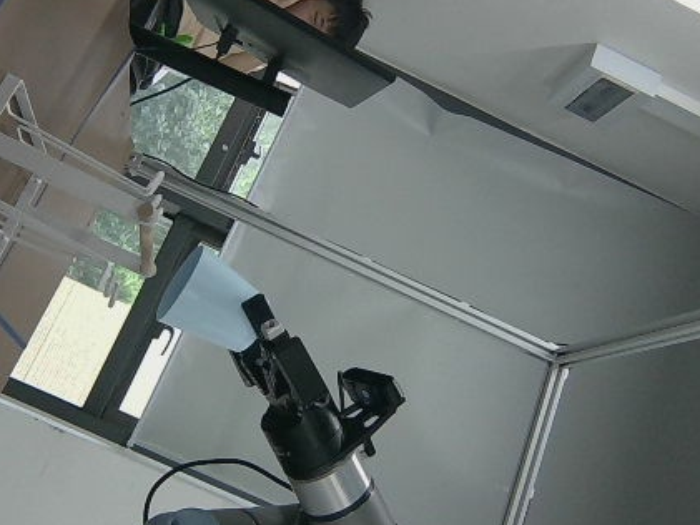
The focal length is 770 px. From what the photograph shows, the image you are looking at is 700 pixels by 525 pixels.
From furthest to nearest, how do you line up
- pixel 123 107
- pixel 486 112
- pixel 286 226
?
pixel 486 112 > pixel 286 226 > pixel 123 107

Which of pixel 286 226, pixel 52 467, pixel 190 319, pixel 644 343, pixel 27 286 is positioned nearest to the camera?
pixel 190 319

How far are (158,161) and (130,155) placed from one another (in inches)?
2.14

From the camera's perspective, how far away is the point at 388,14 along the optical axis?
2.80 metres

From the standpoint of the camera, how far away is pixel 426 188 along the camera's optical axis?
120.61 inches

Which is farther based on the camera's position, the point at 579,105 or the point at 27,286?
the point at 579,105

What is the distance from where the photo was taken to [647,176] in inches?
124.47

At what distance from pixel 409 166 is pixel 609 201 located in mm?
834

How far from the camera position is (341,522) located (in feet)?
2.44

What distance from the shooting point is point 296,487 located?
0.75 metres

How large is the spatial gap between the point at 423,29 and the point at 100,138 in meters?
1.92

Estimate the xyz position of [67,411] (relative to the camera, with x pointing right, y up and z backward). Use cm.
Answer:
(-94.8, -50.0, -253.8)

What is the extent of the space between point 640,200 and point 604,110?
0.66 meters

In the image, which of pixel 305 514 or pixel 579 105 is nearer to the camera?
pixel 305 514

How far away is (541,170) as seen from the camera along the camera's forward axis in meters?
3.19

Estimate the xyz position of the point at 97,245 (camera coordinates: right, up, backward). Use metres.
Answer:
(-0.236, 0.016, -0.709)

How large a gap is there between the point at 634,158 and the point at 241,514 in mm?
2684

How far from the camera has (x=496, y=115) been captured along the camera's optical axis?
3143 mm

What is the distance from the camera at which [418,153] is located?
309.1cm

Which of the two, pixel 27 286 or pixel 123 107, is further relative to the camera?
pixel 123 107

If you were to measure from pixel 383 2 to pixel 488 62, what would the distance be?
0.44 metres

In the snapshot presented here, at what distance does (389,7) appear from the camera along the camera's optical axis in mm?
2761

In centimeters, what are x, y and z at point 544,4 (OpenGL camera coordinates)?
(61.0, 81.5, -248.1)
